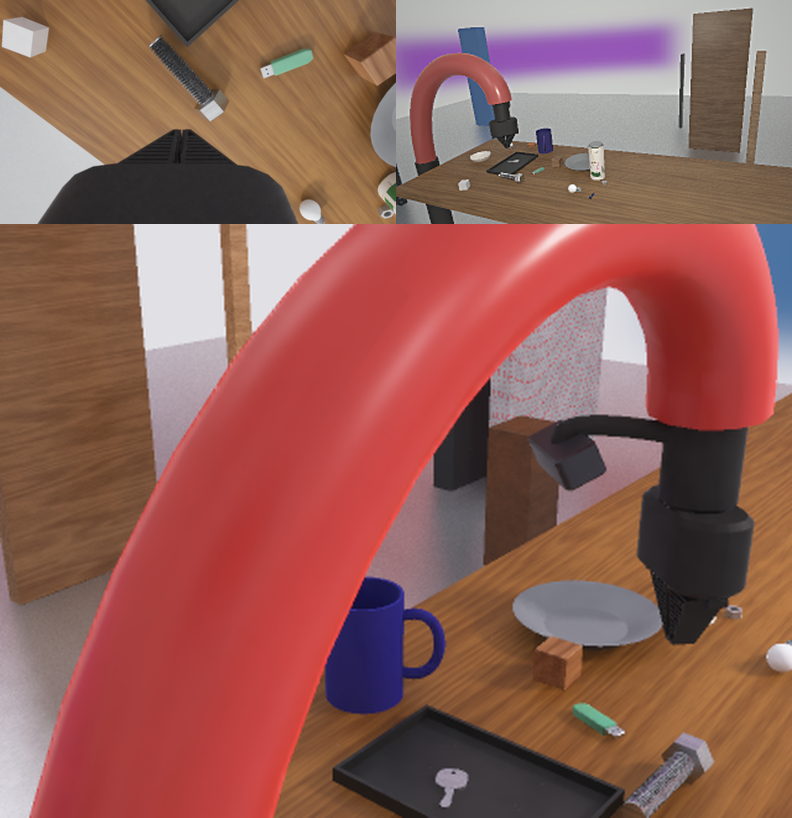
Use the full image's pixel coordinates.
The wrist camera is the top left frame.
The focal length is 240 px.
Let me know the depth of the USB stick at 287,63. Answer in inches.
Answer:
Roughly 10.0 in.
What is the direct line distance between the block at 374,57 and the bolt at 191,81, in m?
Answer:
Best guess: 0.172 m.
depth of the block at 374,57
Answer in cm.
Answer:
Approximately 22.5 cm.
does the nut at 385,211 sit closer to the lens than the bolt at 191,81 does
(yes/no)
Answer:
No.
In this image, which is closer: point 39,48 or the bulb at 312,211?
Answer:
Pretty sure it's point 39,48.
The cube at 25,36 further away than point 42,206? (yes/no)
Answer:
No.
